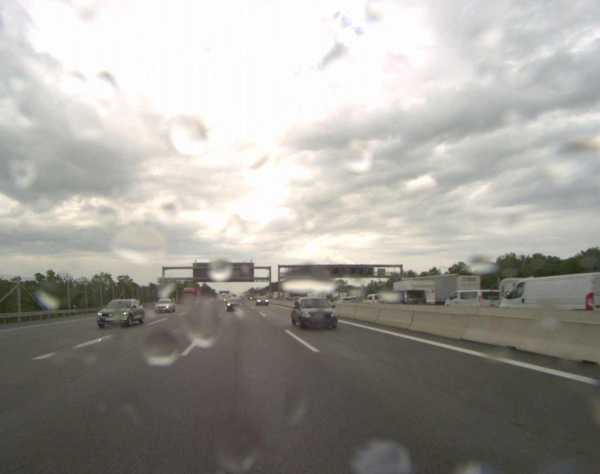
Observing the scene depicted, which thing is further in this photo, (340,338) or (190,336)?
(190,336)

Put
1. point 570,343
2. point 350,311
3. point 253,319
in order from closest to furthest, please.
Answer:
point 570,343 → point 253,319 → point 350,311

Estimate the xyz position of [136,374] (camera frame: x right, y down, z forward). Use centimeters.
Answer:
(-359, 294, 705)

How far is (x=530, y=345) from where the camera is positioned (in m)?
9.34

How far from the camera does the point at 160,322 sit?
850 inches

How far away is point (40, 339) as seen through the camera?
518 inches

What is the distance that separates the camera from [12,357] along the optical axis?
8.92m

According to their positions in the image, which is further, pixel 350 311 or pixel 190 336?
pixel 350 311

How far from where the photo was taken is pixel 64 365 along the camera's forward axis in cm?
778

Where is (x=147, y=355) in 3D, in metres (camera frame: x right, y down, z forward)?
(-4.42, 3.34, 9.42)

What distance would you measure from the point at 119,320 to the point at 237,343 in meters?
10.0

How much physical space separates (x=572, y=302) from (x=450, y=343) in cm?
692

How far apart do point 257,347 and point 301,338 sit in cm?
241

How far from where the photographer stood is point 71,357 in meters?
9.03

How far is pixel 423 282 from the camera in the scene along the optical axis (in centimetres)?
3792

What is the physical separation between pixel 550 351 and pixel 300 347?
5710mm

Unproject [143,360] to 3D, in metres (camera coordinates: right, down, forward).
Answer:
(-4.13, 3.18, 8.52)

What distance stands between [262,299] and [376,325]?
42853 mm

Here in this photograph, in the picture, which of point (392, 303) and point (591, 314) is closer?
point (591, 314)

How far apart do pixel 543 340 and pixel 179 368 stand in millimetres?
8343

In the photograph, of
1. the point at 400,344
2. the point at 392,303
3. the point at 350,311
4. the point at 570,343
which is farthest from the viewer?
the point at 392,303

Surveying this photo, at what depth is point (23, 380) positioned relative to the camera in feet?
20.7

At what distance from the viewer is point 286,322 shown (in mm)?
18942
